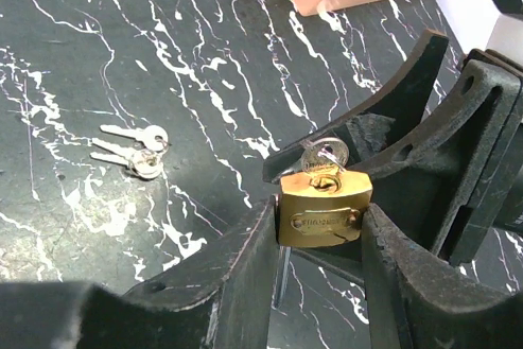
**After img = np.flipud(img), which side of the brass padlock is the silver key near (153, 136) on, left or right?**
Left.

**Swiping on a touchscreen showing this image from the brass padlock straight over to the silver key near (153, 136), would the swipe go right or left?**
Left.

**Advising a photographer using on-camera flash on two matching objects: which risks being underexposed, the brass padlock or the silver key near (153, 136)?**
The silver key.

